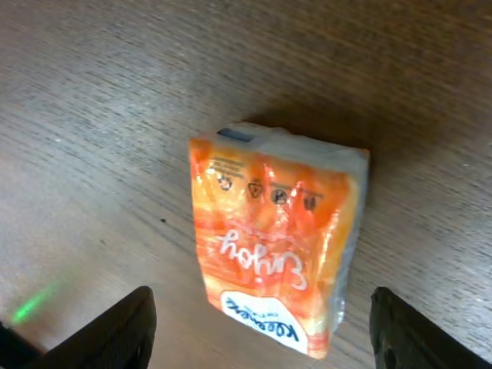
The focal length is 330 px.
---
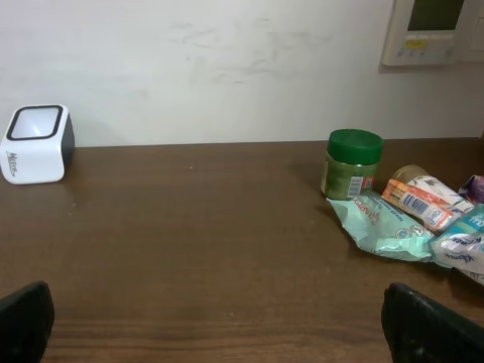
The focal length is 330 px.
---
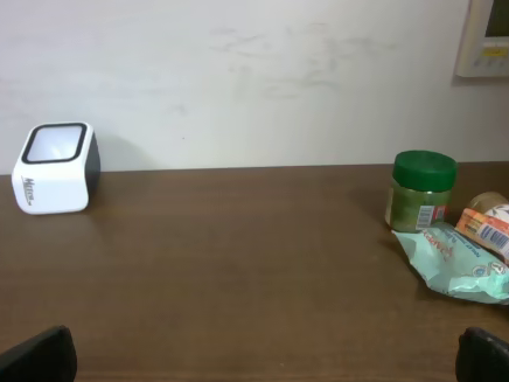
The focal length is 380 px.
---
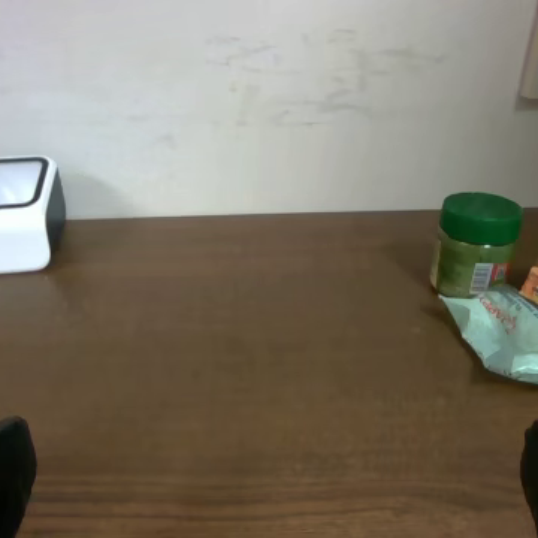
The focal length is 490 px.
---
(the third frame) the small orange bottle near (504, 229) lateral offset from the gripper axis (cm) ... right 23
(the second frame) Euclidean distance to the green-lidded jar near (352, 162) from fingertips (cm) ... 36
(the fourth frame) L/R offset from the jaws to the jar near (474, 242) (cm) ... right 17
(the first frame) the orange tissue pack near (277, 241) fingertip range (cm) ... 2
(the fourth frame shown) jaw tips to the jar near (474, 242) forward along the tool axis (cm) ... 31
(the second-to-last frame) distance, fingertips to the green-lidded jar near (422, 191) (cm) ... 36
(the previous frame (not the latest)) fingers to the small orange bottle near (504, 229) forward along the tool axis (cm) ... 25
